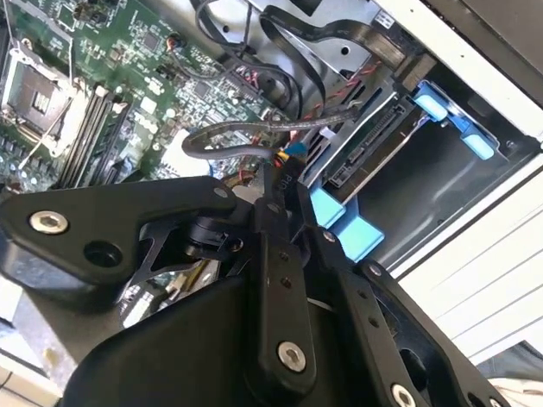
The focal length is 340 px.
camera-to-spot at pixel (231, 144) distance - 13.0 in
the spot at pixel (513, 55) camera range - 5.3 in
estimated depth of the spot at pixel (516, 11) - 5.1 in
true distance the spot at pixel (476, 184) to the spot at pixel (136, 153) - 12.1 in
viewer distance to the spot at pixel (136, 153) - 14.0 in
camera range to the spot at pixel (533, 324) - 15.5 in
